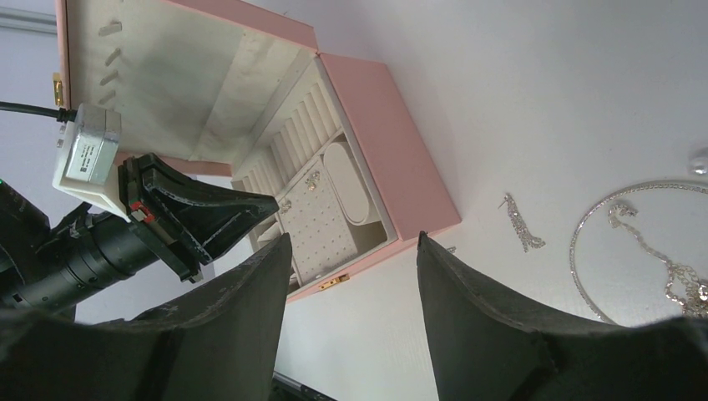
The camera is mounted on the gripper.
Query: Which is farther from the spot the photo was taken from, the spot at pixel 479,314 or the spot at pixel 161,232? Answer in a sentence.
Result: For the spot at pixel 479,314 versus the spot at pixel 161,232, the deeper object is the spot at pixel 161,232.
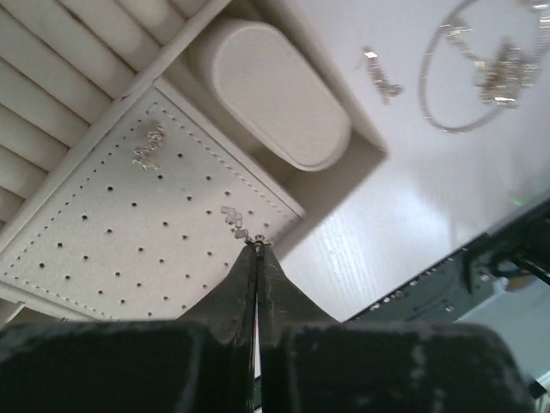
Query: Which is farther from the spot the photo was taken from, the spot at pixel 345,152 or the spot at pixel 19,243? Answer in a sentence.
Result: For the spot at pixel 345,152 versus the spot at pixel 19,243, the deeper object is the spot at pixel 345,152.
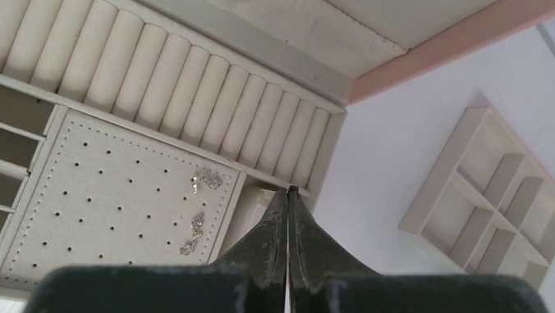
Query: Which is farther from the spot the photo was taken from, the spot at pixel 74,27 or the spot at pixel 355,268? Answer in a sentence.
Result: For the spot at pixel 74,27 versus the spot at pixel 355,268, the deeper object is the spot at pixel 74,27.
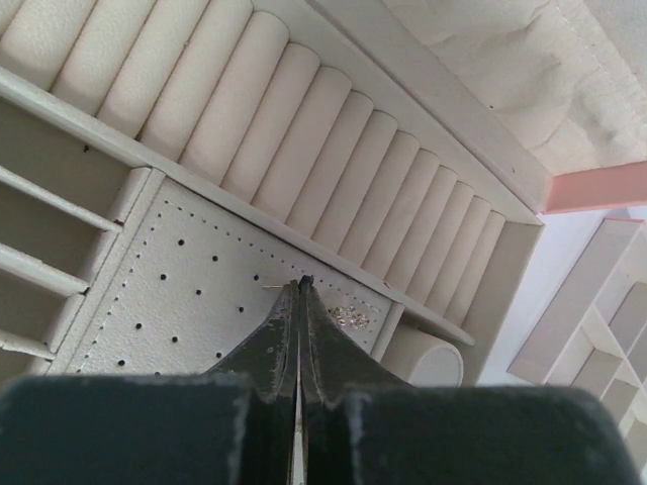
Query: Which is farther from the spot the photo was taken from, the spot at pixel 356,335 or the spot at pixel 643,453? Answer in a sentence.
Result: For the spot at pixel 356,335 versus the spot at pixel 643,453, the deeper object is the spot at pixel 643,453.
